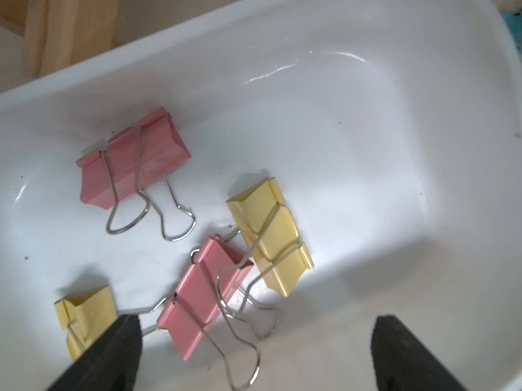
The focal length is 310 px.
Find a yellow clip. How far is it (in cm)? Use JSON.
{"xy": [254, 204], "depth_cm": 15.4}
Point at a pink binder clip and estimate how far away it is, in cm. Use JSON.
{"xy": [146, 152], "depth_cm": 14.8}
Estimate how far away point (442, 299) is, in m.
0.156
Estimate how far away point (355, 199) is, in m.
0.170
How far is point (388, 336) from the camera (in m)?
0.085
